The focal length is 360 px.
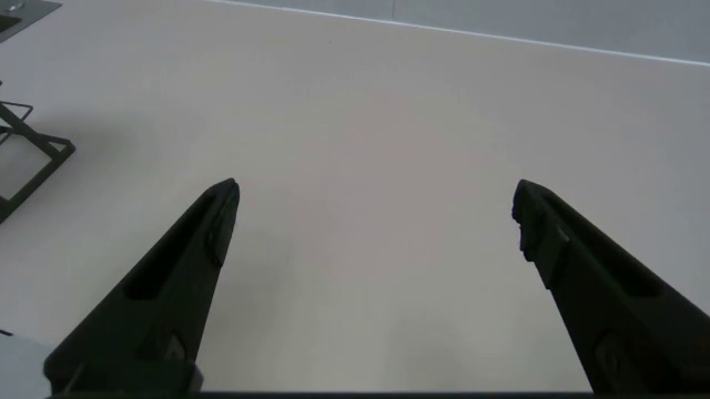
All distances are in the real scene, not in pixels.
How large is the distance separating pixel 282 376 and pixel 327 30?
1.538ft

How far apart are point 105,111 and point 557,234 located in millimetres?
530

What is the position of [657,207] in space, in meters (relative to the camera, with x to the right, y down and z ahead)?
(0.309, 0.010, 0.366)

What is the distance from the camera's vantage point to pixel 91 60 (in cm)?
51.3

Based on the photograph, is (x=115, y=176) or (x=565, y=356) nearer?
(x=565, y=356)

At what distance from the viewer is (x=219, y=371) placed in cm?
29.1

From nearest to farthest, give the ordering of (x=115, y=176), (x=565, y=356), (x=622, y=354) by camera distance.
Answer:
(x=622, y=354) < (x=565, y=356) < (x=115, y=176)

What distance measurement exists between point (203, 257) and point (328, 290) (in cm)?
24.3

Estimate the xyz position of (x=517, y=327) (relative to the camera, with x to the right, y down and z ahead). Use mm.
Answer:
(138, 109, 304)

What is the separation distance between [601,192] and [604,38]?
26.5 cm

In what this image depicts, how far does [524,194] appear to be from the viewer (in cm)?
11.6

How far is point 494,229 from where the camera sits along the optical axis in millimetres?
354

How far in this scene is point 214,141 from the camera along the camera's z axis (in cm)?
42.2

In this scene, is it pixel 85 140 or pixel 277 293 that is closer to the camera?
pixel 277 293

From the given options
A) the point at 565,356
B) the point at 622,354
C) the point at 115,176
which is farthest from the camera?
the point at 115,176

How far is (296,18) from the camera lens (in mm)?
561

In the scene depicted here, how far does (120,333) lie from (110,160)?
1.406 ft

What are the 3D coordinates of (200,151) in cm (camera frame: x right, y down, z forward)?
(-17.5, -5.4, 41.4)

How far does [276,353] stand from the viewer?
297 mm

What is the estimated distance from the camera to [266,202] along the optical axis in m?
0.38

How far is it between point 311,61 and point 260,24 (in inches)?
4.90

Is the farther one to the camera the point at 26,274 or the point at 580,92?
the point at 580,92

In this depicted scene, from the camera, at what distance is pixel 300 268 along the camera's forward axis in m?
0.34
